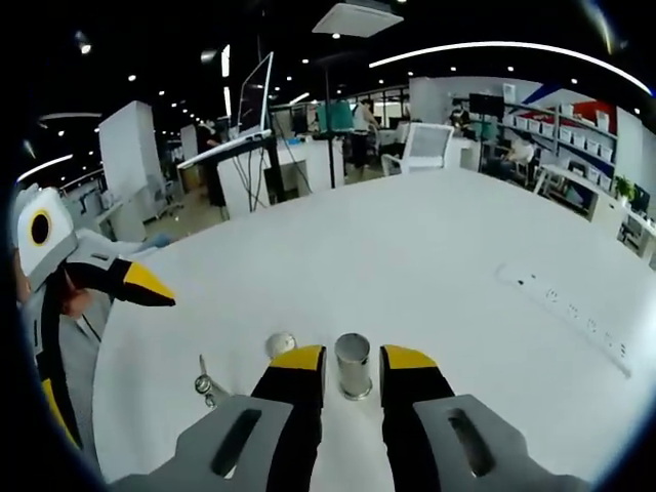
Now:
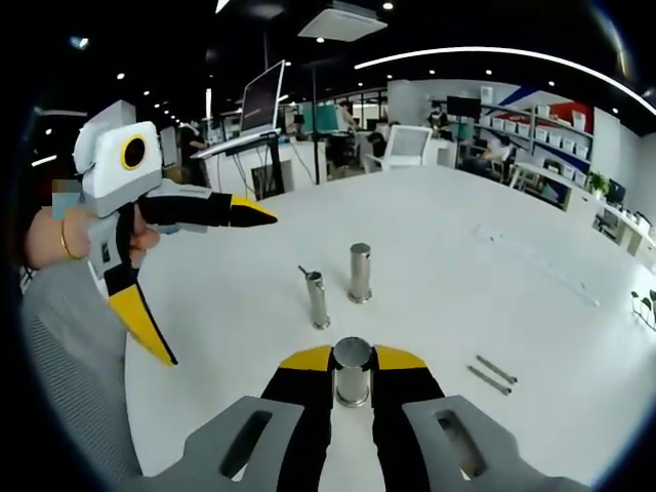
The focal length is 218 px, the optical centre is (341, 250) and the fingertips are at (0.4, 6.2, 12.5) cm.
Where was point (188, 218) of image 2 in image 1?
[100, 286]
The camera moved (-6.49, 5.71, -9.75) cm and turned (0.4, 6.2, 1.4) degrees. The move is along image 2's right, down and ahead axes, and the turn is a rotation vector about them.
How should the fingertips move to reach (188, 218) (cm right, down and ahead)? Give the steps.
Match in image 1: (100, 286)
Lens distortion: too large to triangulate
Depth by eye ≈ 16.3 cm
Right of the camera ≈ -14.2 cm
Down from the camera ≈ -2.9 cm
From the fingertips = (right, down, depth) - fingertips = (-14.2, -2.9, 16.3) - (0.4, 6.2, 12.5) = (-14.6, -9.1, 3.8) cm
Is that point where the fingertips would close? no
